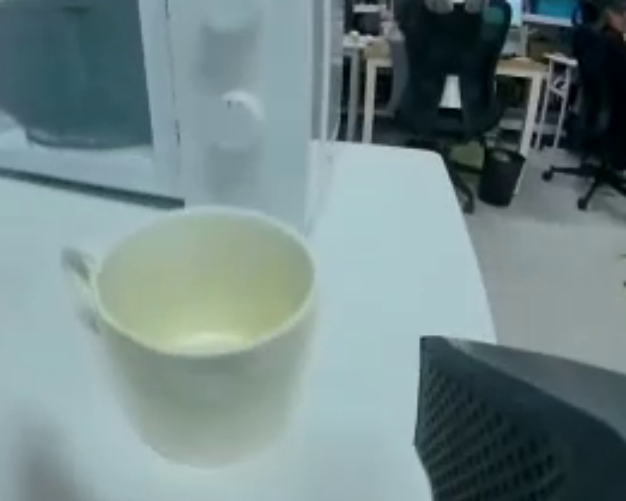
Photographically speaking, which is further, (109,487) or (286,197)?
(286,197)

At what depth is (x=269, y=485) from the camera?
147 mm

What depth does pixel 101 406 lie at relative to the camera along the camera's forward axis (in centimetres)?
15.7

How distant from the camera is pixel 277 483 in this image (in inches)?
5.83

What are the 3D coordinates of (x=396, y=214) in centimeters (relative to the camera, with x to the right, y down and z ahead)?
(7.7, -3.1, 34.5)

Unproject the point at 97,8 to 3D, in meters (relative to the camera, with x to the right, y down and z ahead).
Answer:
(-0.325, -0.384, 0.419)

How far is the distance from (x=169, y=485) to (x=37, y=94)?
1.755 ft

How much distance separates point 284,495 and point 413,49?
1910mm

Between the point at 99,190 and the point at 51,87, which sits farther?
the point at 51,87

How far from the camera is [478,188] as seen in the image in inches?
85.89

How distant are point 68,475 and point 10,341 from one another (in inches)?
3.86

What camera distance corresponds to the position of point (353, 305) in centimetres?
24.4

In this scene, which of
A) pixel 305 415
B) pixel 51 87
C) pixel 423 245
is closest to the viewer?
pixel 305 415

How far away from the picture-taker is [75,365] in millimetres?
171

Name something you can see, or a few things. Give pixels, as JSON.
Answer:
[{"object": "microwave", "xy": [121, 70]}, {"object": "cup", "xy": [202, 320]}]

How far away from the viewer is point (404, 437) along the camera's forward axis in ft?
0.572

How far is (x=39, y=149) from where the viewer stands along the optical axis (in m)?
0.318

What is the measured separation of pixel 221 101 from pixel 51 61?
432mm
